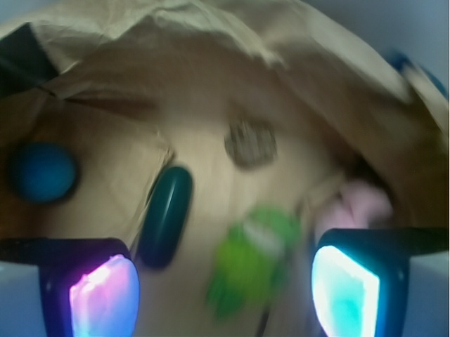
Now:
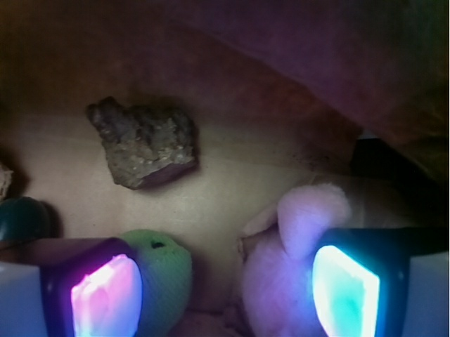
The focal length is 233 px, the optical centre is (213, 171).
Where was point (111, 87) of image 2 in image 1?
[232, 111]
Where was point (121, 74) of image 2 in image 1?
[240, 105]
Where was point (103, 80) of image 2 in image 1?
[228, 107]
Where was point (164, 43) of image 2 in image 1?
[269, 94]
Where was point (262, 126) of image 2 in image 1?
[308, 140]
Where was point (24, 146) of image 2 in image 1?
[174, 136]
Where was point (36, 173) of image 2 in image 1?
[182, 153]
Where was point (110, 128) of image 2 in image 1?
[244, 136]
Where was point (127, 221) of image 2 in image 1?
[232, 184]
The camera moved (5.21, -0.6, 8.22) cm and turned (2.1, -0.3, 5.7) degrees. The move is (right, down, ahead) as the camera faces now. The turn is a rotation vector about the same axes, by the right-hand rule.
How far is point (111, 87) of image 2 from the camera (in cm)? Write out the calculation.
In image 1: (232, 111)
Lens distortion: small
With the camera's turn undone = (232, 111) rotated by (-2.1, 0.3, -5.7) degrees = (227, 118)
Disparity in x = 227 - 111 = 116 px
Pixels from centre = 227 - 213 = 14 px
Depth = (focal length × move right - pixels from centre × move ahead) / disparity = (233 × 5.21 - 14 × 8.22) / 116 = (1213.93 - 115.08) / 116 = 1098.85 / 116 = 9.5 cm
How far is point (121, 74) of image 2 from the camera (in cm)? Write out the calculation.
In image 1: (240, 105)
Lens distortion: small
With the camera's turn undone = (240, 105) rotated by (-2.1, 0.3, -5.7) degrees = (235, 112)
Disparity in x = 235 - 121 = 114 px
Pixels from centre = 235 - 213 = 22 px
Depth = (focal length × move right - pixels from centre × move ahead) / disparity = (233 × 5.21 - 22 × 8.22) / 114 = (1213.93 - 180.84) / 114 = 1033.09 / 114 = 9.1 cm
